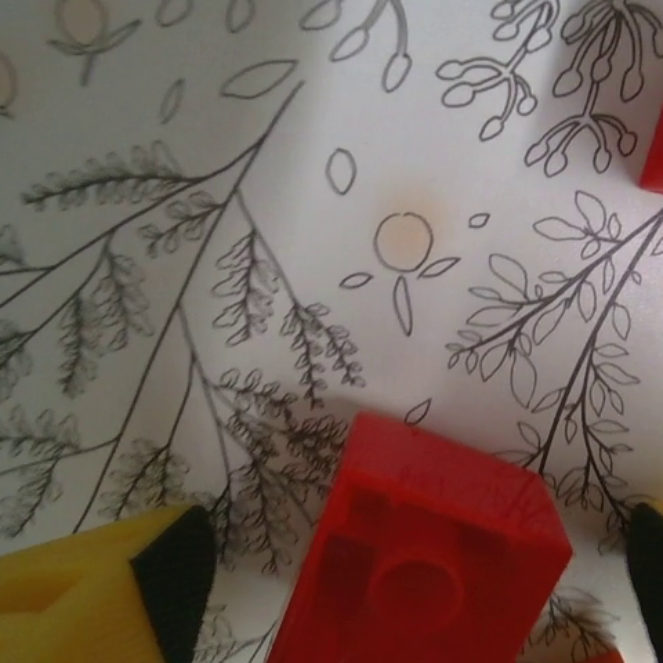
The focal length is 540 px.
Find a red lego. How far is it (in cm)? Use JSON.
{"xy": [439, 553], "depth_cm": 7.0}
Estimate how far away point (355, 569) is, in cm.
7.2
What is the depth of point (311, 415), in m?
0.089
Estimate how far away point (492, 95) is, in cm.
7.7
